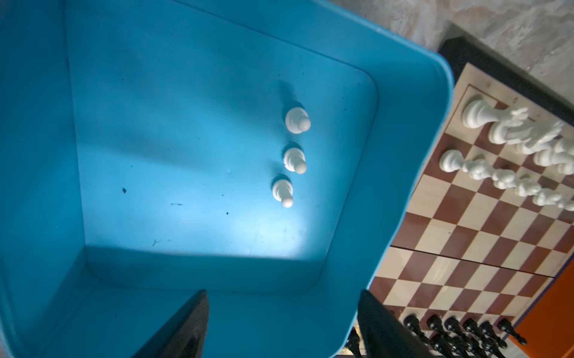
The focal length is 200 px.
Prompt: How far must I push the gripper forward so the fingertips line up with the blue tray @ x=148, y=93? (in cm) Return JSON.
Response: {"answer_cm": 6.6}

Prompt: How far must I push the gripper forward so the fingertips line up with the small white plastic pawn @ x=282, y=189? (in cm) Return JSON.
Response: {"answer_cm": 6.5}

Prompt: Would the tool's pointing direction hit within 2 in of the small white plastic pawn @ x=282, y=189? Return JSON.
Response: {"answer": true}

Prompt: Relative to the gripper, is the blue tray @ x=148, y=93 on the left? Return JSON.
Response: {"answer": true}

